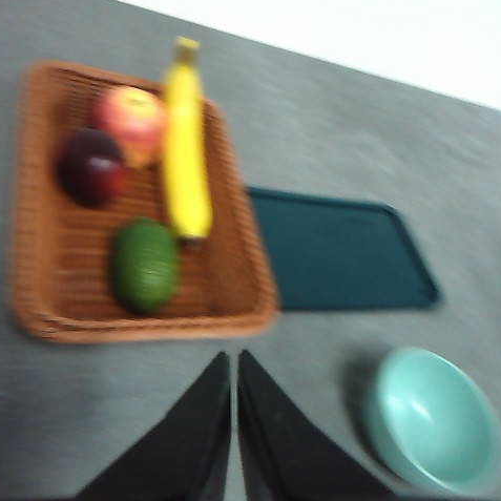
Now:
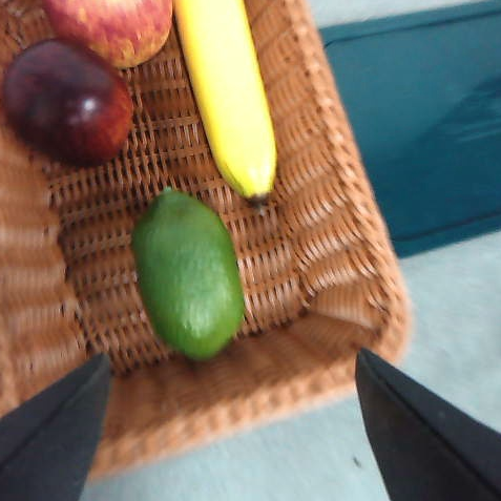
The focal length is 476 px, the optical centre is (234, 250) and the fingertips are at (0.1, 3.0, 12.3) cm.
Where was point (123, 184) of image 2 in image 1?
[108, 224]
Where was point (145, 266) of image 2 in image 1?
[120, 249]
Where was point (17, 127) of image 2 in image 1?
[58, 172]
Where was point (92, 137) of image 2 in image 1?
[101, 182]
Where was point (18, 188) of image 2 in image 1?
[51, 200]
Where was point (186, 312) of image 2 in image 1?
[140, 275]
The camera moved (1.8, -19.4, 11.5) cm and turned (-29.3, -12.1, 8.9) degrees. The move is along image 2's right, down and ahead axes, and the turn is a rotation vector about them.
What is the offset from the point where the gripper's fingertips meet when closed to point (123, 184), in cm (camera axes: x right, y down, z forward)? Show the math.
Same point in image 1: (108, 224)
Lens distortion: small
Without the rotation = (108, 224) rotated by (29.3, 12.1, -8.9) degrees = (177, -29)
Shift in y = -29 - 184 = -213 px
Pixels from centre = -29 - 250 = -279 px
Depth = (focal length * move down - pixels from centre * move ahead) / shift = (476 * (-19.4) - (-279) * 11.5) / (-213) = (-9234.4 - (-3208.5)) / (-213) = -6025.9 / (-213) = 28.3 cm
Right of the camera = (x - centre x) * depth / focal length = (123 - 234) * 28.3 / 476 = -6.6 cm
Down from the camera = (y - centre y) * depth / focal length = (184 - 250) * 28.3 / 476 = -3.9 cm
Offset = (right, down, depth) - fingertips = (-6.6, -3.9, 28.3) - (0.1, 3.0, 12.3) = (-6.7, -6.9, 16.0) cm
Between the fingers? no
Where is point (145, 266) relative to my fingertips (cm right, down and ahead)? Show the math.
Same point in image 1: (120, 249)
Lens distortion: small
Without the rotation = (120, 249) rotated by (29.3, 12.1, -8.9) degrees = (197, -1)
Shift in y = -1 - 266 = -267 px
Pixels from centre = -1 - 250 = -251 px
Depth = (focal length * move down - pixels from centre * move ahead) / shift = (476 * (-19.4) - (-251) * 11.5) / (-267) = (-9234.4 - (-2886.5)) / (-267) = -6347.9 / (-267) = 23.8 cm
Right of the camera = (x - centre x) * depth / focal length = (145 - 234) * 23.8 / 476 = -4.5 cm
Down from the camera = (y - centre y) * depth / focal length = (266 - 250) * 23.8 / 476 = 0.8 cm
Offset = (right, down, depth) - fingertips = (-4.5, 0.8, 23.8) - (0.1, 3.0, 12.3) = (-4.6, -2.2, 11.5) cm
Between the fingers? no
